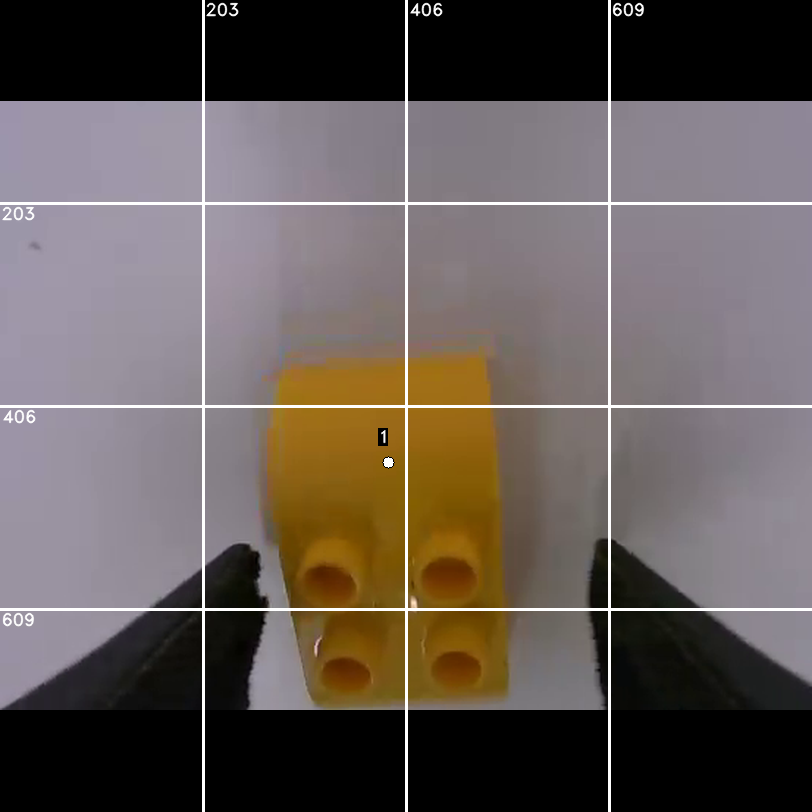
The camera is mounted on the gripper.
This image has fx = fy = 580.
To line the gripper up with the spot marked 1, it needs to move 0.5 cm left.
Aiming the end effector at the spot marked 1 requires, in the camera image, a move up.
